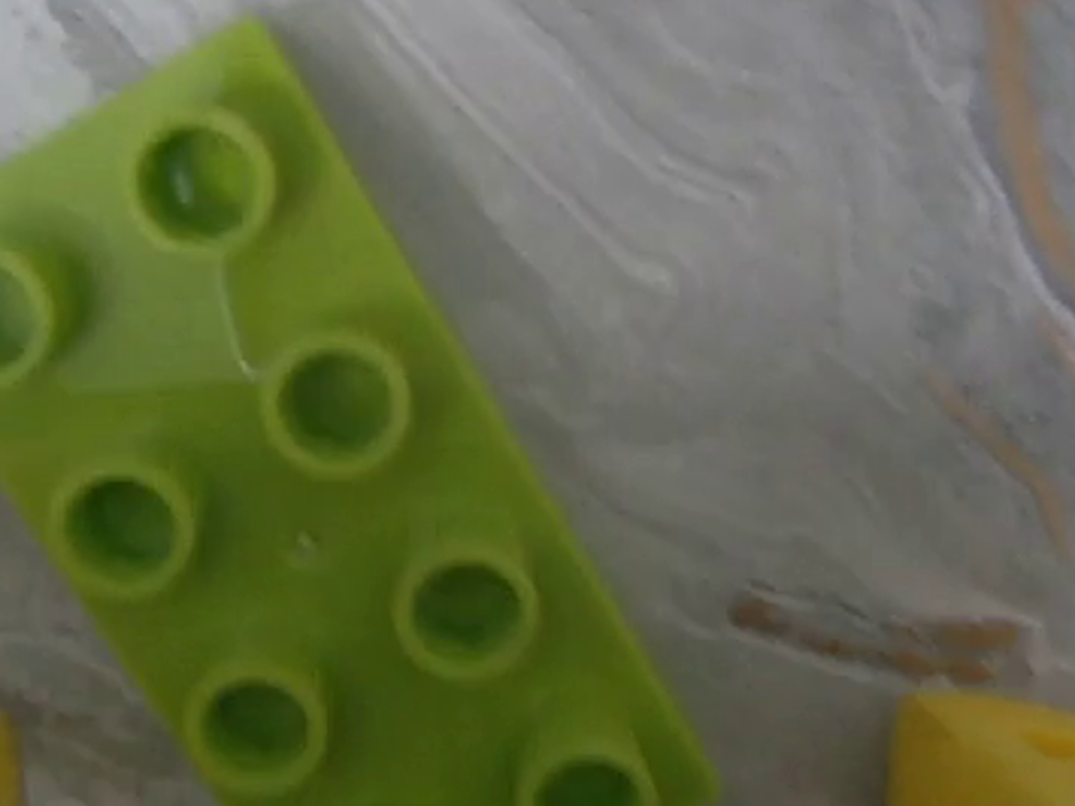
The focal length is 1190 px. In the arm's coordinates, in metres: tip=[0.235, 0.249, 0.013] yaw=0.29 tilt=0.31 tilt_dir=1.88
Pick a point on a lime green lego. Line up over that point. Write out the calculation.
Lime green lego: pixel (286, 486)
Where the gripper would land: (453, 749)
Offset right in the image ≈ -0.010 m
Offset up in the image ≈ 0.025 m
Image right, in the arm's axes = (cos(yaw), sin(yaw)) = (cos(0.29), sin(0.29)) = (0.958, 0.286)
Image up, in the arm's axes = (-sin(yaw), cos(yaw)) = (-0.286, 0.958)
Move = offset right · image right + offset up · image up = -0.010 · (0.958, 0.286) + 0.025 · (-0.286, 0.958) = (-0.017, 0.021) m
New position = tip + move = (0.235, 0.249) + (-0.017, 0.021) = (0.218, 0.270) m
Length of the move = √((-0.017)² + 0.021²) = 0.027 m
Lined up before moving (within 0.02 m)? 0.027 ≥ 0.02, so no
